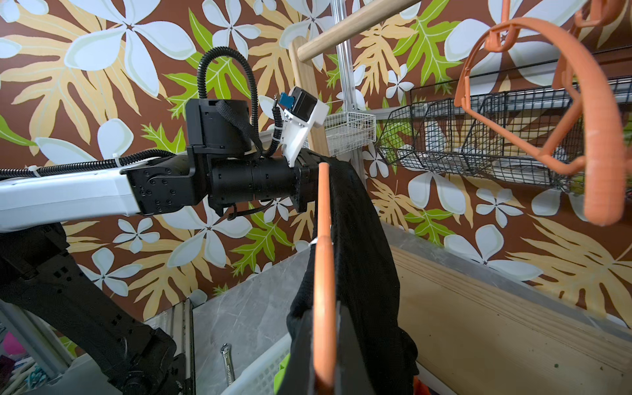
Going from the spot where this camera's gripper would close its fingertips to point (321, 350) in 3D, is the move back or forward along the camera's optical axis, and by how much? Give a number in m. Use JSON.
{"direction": "back", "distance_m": 0.027}

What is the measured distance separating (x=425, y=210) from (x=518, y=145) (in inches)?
22.01

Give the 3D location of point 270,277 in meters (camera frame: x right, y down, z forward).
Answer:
(-0.144, 0.247, 0.727)

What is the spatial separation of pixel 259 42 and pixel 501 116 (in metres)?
0.645

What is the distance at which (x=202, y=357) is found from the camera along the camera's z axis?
51.9cm

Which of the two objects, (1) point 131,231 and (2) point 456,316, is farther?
(1) point 131,231

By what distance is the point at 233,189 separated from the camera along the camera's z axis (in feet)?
0.926

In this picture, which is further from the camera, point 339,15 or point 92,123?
point 339,15

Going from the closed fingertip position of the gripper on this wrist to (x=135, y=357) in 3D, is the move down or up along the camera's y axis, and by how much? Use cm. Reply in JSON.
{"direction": "down", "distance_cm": 19.7}

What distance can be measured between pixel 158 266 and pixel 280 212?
1.301ft

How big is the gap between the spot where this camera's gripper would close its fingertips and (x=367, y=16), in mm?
395

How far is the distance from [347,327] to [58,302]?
45.7 centimetres

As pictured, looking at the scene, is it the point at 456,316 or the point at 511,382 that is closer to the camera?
the point at 511,382

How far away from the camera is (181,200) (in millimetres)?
272

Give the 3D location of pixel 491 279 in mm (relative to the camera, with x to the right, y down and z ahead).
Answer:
(433, 189, 540)

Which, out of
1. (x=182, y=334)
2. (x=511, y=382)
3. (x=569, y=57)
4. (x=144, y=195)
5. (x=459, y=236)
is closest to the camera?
(x=569, y=57)

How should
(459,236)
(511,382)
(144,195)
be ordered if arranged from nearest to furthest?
(144,195) → (511,382) → (459,236)

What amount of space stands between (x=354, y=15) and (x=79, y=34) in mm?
578

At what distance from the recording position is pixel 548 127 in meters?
0.418

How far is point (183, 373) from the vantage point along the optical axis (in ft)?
1.602

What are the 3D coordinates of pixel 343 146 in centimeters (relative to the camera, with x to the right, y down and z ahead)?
(8.9, -14.5, 68.7)

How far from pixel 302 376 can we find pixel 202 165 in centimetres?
26.7

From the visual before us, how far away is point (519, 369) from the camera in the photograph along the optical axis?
1.217ft

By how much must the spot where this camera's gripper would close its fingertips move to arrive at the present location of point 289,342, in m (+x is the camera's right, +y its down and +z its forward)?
(-0.050, 0.191, 0.299)

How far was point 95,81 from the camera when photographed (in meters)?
0.497

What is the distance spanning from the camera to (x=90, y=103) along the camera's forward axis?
1.640ft

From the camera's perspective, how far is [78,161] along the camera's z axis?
0.509m
